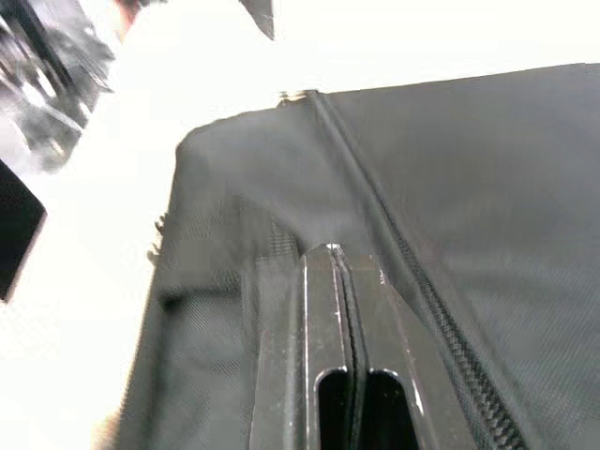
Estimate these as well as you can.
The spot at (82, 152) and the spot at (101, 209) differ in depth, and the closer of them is the spot at (101, 209).
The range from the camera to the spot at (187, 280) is 124 mm.
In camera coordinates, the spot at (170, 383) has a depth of 109 mm.
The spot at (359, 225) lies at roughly 138 mm from the camera.
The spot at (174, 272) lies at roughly 127 mm from the camera.
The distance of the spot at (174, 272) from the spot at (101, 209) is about 107 mm.
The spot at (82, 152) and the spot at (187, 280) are 183 mm apart.
